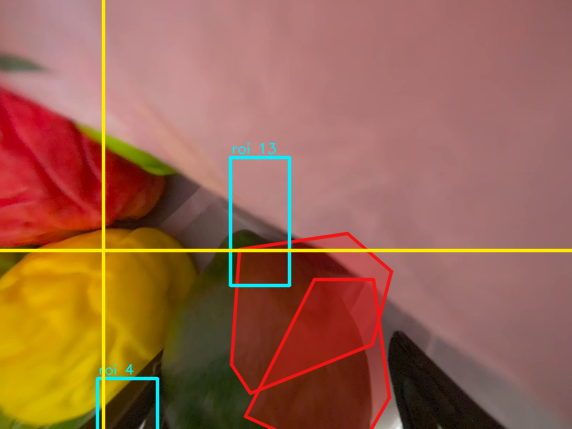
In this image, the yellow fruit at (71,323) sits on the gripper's left.
